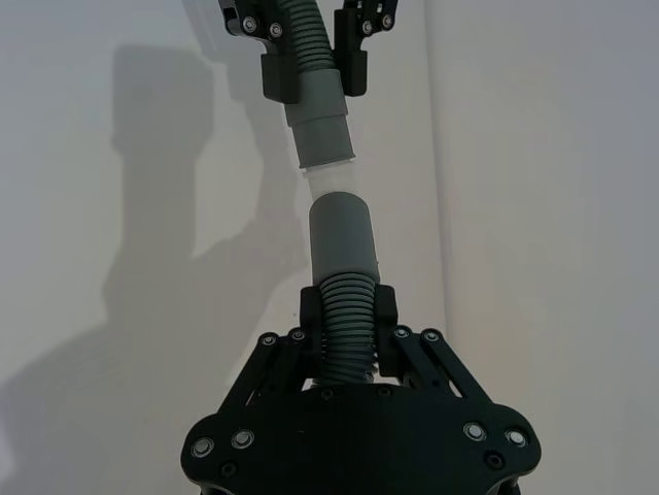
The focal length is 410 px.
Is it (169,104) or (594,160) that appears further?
(594,160)

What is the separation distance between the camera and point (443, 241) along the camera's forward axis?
15.84 inches

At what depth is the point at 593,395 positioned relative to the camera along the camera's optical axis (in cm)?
36.6

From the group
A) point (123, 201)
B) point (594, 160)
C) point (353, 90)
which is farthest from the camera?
point (594, 160)

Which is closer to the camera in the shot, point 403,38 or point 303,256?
point 303,256

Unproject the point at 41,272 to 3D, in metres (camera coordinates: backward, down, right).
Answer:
(-0.197, 0.012, -0.143)

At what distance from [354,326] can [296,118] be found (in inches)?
3.46

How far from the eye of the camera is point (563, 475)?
38.6 centimetres

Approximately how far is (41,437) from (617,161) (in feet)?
1.491

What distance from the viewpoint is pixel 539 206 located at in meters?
0.405

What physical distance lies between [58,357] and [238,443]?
150 millimetres

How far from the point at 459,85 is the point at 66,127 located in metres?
0.367

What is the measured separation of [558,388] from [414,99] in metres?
0.311

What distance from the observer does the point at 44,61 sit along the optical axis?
0.653 ft

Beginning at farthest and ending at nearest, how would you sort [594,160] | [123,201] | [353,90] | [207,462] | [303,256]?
[594,160], [303,256], [123,201], [353,90], [207,462]

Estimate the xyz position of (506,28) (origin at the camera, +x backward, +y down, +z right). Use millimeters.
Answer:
(-427, -233, 186)

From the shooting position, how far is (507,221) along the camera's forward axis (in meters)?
0.430

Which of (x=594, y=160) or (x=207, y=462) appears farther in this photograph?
(x=594, y=160)

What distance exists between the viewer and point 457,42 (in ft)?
1.401

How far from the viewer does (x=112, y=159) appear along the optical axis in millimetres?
217

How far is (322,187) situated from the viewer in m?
0.173

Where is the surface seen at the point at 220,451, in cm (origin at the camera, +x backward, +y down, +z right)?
(-10.0, 5.1, -2.8)

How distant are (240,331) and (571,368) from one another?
0.317 metres
